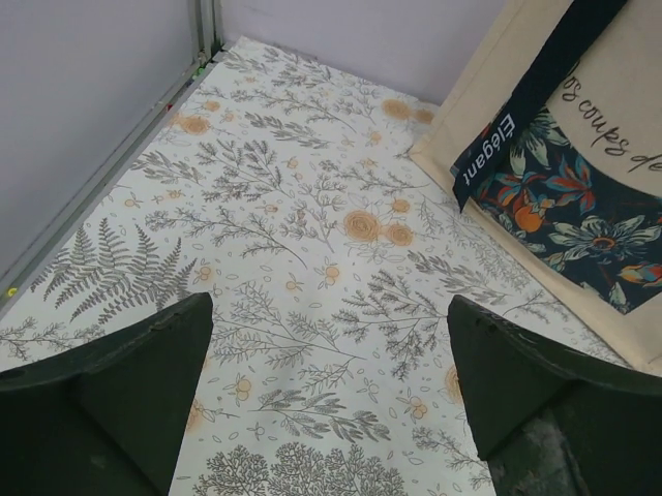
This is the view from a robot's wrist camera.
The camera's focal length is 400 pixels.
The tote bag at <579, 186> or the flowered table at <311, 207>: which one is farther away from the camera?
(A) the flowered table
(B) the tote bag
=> A
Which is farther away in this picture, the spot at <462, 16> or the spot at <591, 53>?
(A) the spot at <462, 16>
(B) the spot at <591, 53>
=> A
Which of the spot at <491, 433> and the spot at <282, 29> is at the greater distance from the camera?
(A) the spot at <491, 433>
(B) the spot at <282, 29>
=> B
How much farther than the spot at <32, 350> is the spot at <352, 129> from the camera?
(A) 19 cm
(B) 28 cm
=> A
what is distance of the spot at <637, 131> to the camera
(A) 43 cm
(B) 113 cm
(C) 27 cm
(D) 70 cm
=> C
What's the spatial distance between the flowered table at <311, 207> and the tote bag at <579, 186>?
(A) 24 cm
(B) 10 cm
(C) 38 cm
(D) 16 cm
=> A
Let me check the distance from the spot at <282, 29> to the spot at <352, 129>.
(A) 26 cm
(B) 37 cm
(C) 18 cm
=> C
